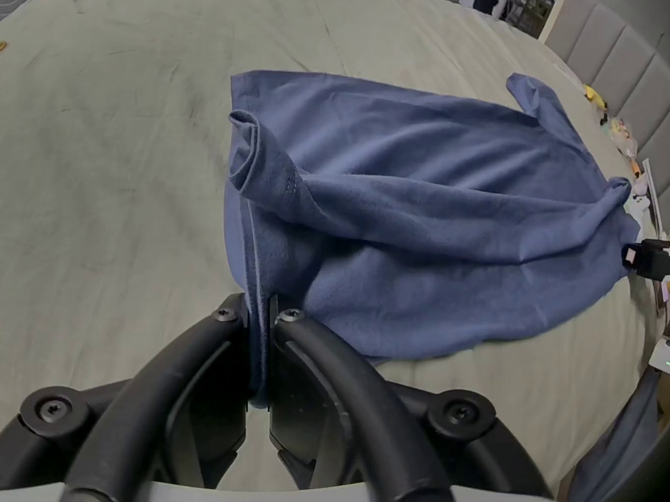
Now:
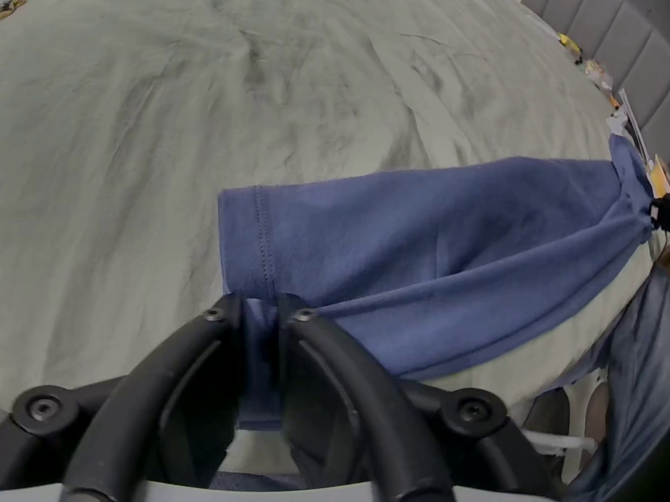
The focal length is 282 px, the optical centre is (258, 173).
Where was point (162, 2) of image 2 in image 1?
[132, 92]
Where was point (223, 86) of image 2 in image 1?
[183, 293]
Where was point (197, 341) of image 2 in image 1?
on the gripper
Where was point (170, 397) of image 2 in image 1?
on the gripper
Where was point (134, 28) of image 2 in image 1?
[92, 144]
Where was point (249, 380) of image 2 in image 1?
on the gripper
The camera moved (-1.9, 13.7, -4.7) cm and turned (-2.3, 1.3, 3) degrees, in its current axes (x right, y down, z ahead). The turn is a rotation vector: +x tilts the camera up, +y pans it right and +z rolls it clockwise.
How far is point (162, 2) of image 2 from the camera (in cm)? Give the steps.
In image 1: (132, 92)
Lens distortion: too large to triangulate
Depth ≈ 31.6 cm
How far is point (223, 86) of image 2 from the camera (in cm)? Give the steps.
In image 1: (183, 293)
Lens distortion: too large to triangulate
Depth ≈ 20.9 cm
